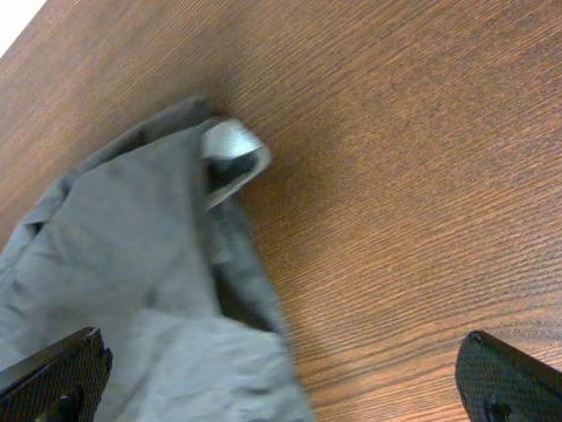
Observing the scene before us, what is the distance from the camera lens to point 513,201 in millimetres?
191

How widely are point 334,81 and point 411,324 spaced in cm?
15.1

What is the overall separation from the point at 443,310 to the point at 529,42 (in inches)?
5.68

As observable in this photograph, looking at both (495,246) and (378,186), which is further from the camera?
(378,186)

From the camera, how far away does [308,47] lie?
243mm

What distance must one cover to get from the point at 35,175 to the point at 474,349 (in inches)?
16.34

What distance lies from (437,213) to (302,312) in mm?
103

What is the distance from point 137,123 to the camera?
0.312 metres

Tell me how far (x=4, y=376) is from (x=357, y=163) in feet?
0.643

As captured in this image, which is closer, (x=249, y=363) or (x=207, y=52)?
(x=249, y=363)

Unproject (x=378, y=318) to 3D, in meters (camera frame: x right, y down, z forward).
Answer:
(0.057, 0.063, 0.222)

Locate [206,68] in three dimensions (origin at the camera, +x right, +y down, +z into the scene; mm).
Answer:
(-55, -105, 280)

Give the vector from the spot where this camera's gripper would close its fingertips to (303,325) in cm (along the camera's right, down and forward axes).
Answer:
(1.5, 3.9, 14.9)

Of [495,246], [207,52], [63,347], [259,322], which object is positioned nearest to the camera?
[63,347]

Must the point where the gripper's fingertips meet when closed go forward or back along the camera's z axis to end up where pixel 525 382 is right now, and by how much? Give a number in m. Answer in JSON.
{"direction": "back", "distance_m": 0.024}

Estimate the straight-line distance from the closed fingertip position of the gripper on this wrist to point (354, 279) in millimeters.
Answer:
141

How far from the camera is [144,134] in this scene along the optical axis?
293 mm

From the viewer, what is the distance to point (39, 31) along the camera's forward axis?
375 mm

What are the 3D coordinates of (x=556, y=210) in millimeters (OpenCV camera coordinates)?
(134, 0, 183)

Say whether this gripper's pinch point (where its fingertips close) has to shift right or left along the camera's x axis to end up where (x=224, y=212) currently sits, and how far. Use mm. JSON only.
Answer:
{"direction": "left", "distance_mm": 39}

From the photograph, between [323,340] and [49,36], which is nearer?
[323,340]

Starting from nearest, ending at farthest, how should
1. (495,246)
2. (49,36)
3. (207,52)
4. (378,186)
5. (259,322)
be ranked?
(495,246) → (378,186) → (259,322) → (207,52) → (49,36)

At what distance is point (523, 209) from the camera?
0.620 feet

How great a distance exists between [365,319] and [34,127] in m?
0.366

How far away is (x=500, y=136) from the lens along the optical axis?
0.194m

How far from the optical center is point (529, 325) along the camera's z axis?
18.8 centimetres

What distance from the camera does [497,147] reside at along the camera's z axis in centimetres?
19.5
